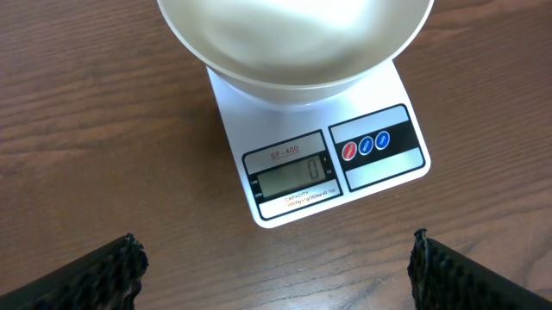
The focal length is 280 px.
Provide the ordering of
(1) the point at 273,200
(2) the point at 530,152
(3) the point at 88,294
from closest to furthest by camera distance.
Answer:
(3) the point at 88,294 → (1) the point at 273,200 → (2) the point at 530,152

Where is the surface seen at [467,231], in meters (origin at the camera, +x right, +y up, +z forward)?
(0.157, -0.063, 0.231)

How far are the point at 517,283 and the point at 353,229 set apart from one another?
0.138m

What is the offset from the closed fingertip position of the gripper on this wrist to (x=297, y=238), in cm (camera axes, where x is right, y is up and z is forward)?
(1.7, -3.5, 13.4)

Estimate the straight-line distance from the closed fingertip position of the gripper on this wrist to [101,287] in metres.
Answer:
0.051

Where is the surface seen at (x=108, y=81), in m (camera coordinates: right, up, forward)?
(-0.155, 0.068, 0.254)

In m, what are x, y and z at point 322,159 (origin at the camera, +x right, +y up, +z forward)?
(0.035, -0.003, 0.223)

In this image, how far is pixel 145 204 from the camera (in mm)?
234

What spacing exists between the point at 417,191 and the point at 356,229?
0.062 metres

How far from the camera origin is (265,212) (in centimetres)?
21.8

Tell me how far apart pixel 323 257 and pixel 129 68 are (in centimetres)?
24.0

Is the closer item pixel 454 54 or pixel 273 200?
pixel 273 200

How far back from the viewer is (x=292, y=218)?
0.719ft

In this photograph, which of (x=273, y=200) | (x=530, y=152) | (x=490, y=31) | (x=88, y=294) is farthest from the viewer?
(x=490, y=31)

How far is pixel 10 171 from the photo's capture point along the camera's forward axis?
238 millimetres

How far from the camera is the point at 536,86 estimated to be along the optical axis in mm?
256

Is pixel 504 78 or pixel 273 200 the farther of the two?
pixel 504 78

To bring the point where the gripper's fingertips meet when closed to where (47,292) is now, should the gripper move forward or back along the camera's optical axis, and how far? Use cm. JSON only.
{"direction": "back", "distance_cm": 3.6}

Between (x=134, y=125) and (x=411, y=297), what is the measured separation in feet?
0.895

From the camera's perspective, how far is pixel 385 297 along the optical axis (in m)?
0.221

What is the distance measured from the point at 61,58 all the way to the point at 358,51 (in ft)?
0.875

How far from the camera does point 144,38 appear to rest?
0.262 m

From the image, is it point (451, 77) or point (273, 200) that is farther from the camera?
point (451, 77)

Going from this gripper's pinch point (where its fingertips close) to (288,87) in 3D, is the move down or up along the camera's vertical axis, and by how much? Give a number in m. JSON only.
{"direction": "up", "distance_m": 0.069}

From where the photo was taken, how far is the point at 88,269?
0.232 feet

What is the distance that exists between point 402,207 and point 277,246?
110 mm

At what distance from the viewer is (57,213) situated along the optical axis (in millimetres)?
232
